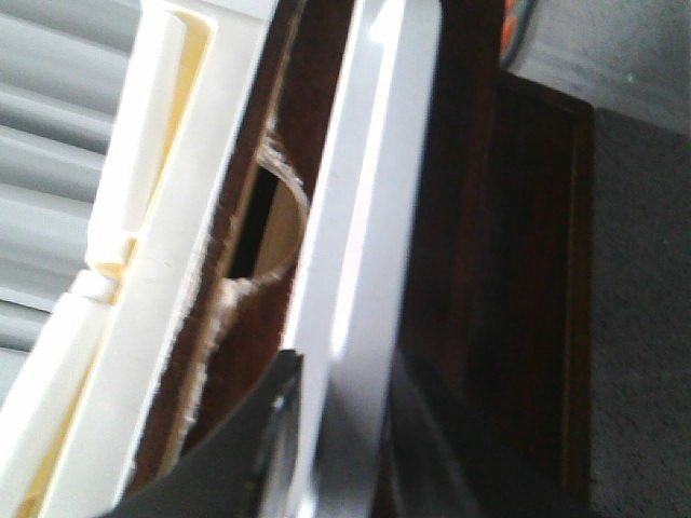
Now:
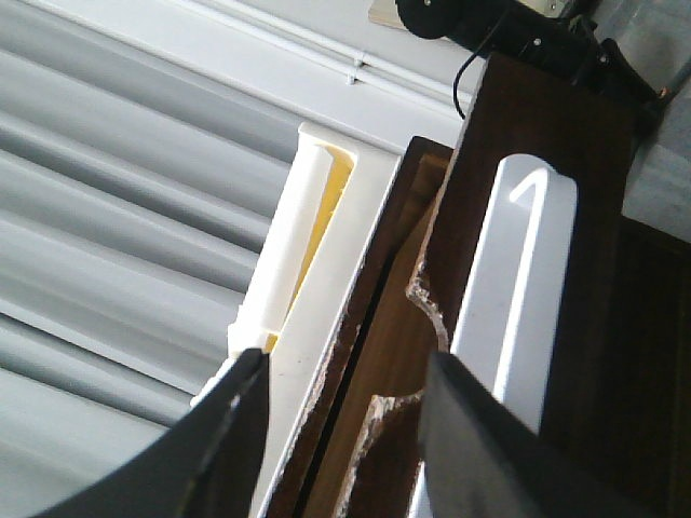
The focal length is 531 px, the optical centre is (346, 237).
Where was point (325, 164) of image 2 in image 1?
[177, 33]
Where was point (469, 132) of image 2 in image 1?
out of view
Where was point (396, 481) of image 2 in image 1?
[255, 371]
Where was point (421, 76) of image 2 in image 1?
out of view
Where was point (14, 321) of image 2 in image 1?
out of view
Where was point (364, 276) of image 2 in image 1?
[235, 162]
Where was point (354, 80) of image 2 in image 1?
out of view
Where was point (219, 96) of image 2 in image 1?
out of view
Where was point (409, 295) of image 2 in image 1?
[259, 159]
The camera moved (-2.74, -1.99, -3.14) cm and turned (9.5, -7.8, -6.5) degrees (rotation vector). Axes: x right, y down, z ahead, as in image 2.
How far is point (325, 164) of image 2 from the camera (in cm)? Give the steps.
Same point in image 1: (177, 33)
Lens distortion: small
Corrected for the turn = (177, 33) rotated by (-9.5, 7.8, 6.5) degrees = (277, 121)
Disparity in x = 277 - 325 = -48 px
Pixels from centre = 277 - 346 = -69 px
Depth = (focal length * move right - pixels from centre * move ahead) / disparity = (531 * (-2.74) - (-69) * (-3.14)) / (-48) = (-1454.94 - 216.66) / (-48) = -1671.6 / (-48) = 34.8 cm
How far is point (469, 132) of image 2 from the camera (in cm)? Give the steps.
Same point in image 1: out of view, so can't triangulate
Depth by eye ≈ 24.3 cm
